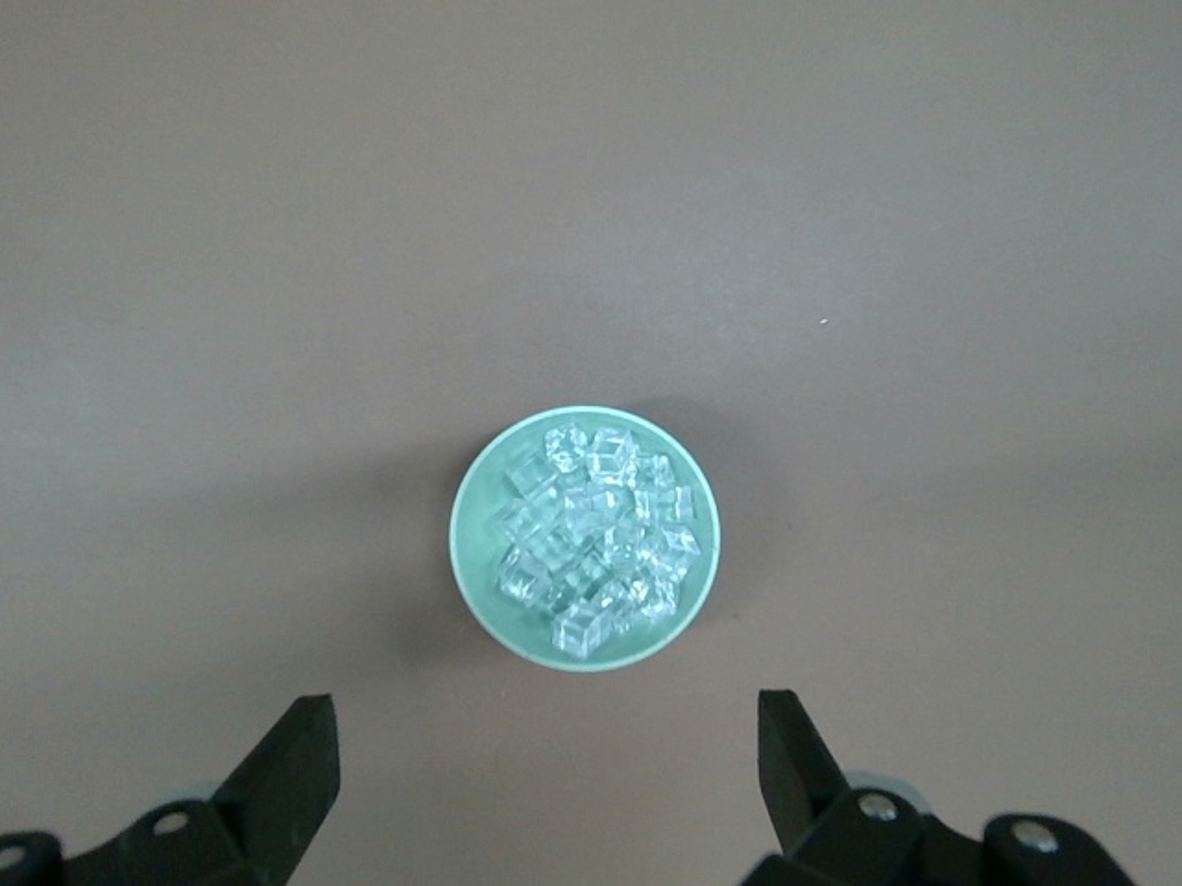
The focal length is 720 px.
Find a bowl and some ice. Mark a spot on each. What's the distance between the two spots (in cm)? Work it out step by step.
Bowl: at (477, 543), depth ≈ 36.1 cm
Ice: at (564, 442), depth ≈ 36.1 cm
Offset across the image ≈ 6.7 cm
Depth offset = 36.1 - 36.1 = 0.0 cm
Total distance = sqrt(offset across the image^2 + depth offset^2) = sqrt(6.7^2 + 0.0^2) = 6.7 cm
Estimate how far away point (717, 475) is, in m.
0.401
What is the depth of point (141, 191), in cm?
38.6
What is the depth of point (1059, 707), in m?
0.413
